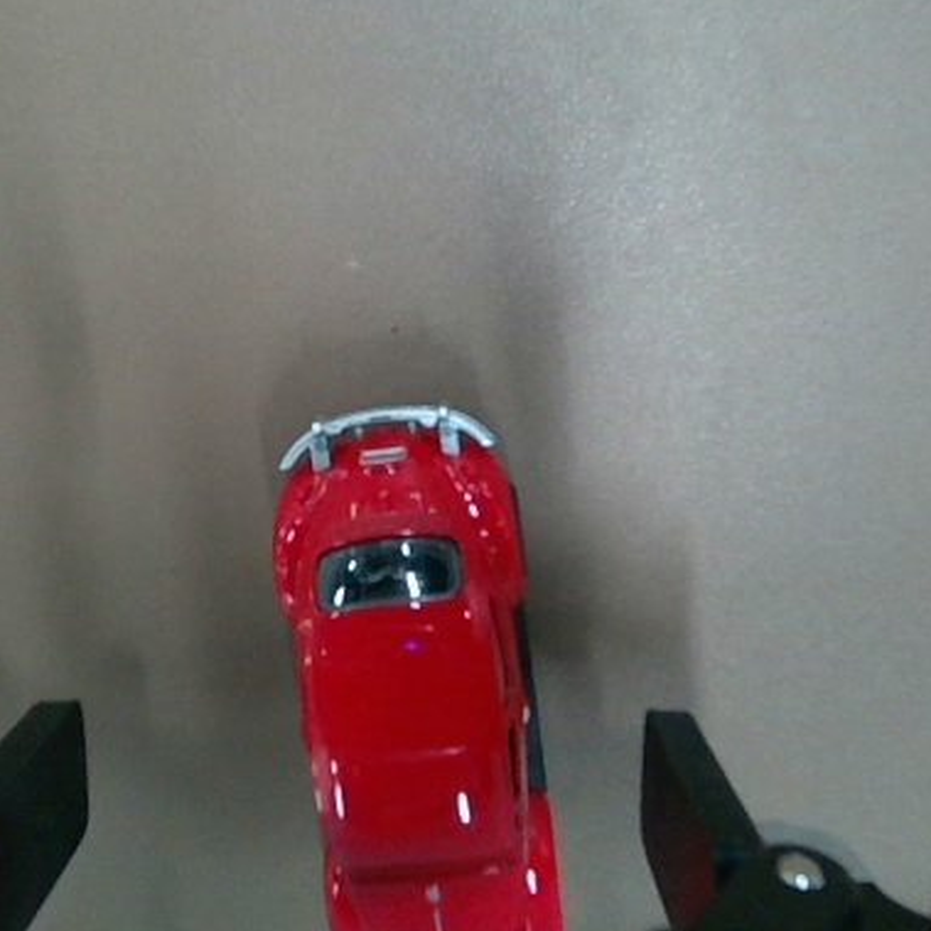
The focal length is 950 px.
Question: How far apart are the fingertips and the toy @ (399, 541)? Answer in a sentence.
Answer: Distance from the claw tips to the toy @ (399, 541) is estimated at 0.041m.

